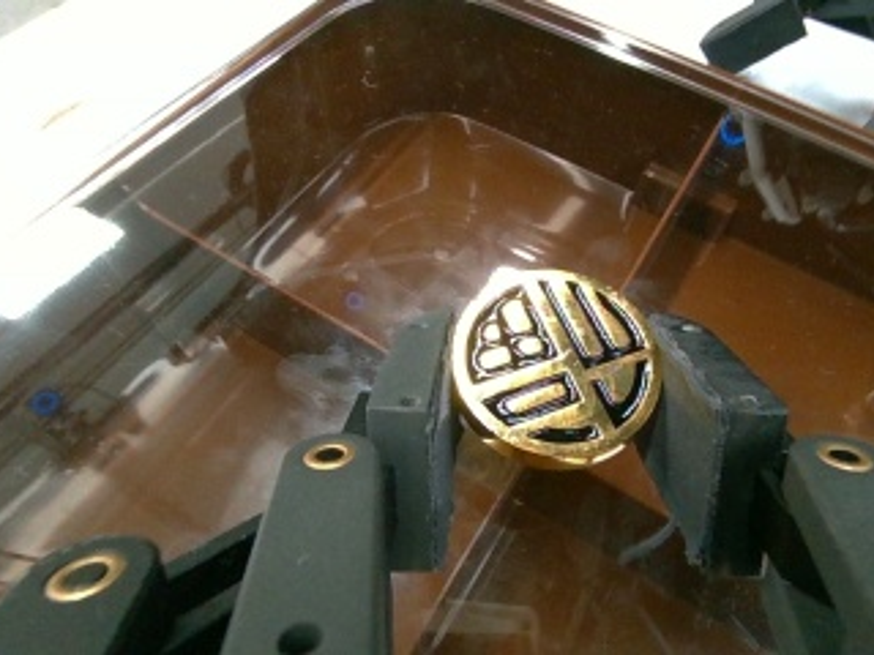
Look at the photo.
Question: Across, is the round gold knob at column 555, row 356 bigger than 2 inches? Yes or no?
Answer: No.

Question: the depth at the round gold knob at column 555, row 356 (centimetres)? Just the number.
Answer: 9.3

